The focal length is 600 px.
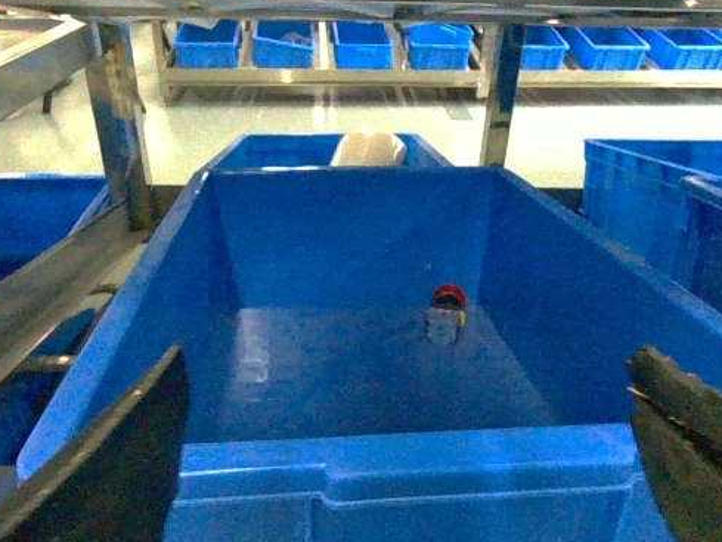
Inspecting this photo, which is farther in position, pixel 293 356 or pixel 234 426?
pixel 293 356

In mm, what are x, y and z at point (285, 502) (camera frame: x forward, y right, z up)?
(226, -28, -87)

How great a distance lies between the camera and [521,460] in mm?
228

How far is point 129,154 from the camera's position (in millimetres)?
1026

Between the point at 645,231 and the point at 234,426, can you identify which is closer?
the point at 234,426

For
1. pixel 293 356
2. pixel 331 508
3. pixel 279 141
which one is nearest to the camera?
pixel 331 508

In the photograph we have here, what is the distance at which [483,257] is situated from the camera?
0.716 meters

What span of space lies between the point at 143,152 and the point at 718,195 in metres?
0.874

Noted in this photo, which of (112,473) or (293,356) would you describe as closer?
(112,473)

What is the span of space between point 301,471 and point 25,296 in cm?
62.8

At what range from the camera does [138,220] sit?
1.079m

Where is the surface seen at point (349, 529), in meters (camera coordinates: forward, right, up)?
(0.233, -0.005, -0.100)

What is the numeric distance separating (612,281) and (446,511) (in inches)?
10.44

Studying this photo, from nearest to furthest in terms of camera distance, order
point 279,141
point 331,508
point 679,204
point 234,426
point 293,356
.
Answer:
point 331,508 < point 234,426 < point 293,356 < point 679,204 < point 279,141

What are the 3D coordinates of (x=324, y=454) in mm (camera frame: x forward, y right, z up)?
(228, -14, -69)

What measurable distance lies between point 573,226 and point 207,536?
381mm

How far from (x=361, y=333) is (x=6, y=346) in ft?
1.312

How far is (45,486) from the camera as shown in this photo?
2.71 inches

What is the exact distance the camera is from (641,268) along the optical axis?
0.411 meters

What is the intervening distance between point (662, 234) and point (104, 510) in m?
0.918

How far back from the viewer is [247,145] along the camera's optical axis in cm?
106.3

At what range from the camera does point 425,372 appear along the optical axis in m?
0.602

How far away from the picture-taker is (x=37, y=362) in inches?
26.89
